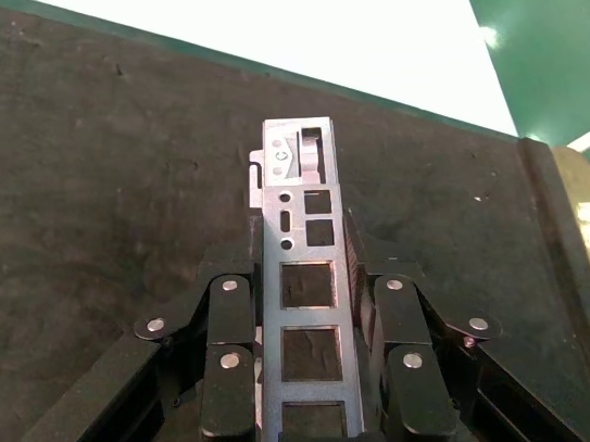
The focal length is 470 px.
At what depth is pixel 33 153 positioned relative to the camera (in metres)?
0.17

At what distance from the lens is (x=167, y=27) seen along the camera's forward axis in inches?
10.95

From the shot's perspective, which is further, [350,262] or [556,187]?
[556,187]

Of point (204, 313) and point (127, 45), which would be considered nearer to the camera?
point (204, 313)

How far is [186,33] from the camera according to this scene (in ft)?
0.93

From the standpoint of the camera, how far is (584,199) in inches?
12.29

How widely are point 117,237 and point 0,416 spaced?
0.07 meters

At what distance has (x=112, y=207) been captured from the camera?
176 millimetres

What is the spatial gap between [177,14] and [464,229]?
21.0 centimetres

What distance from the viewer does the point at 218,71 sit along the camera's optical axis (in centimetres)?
22.6

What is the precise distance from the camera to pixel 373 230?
0.23 m

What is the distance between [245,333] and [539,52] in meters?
2.04

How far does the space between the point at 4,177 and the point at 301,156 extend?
0.347ft

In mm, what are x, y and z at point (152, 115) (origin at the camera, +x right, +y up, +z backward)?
(-61, 45, -199)

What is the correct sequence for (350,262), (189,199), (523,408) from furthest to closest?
(189,199)
(350,262)
(523,408)

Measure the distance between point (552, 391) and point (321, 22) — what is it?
0.32 m

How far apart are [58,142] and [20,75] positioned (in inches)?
1.29

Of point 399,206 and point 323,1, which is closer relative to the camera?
point 399,206

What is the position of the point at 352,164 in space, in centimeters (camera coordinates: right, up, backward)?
(2.9, 2.8, -24.0)

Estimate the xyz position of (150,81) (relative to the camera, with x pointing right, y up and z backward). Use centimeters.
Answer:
(-6.4, 6.1, -20.6)

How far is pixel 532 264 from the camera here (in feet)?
0.89

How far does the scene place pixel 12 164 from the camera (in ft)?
0.54

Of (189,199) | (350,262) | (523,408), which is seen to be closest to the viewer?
(523,408)
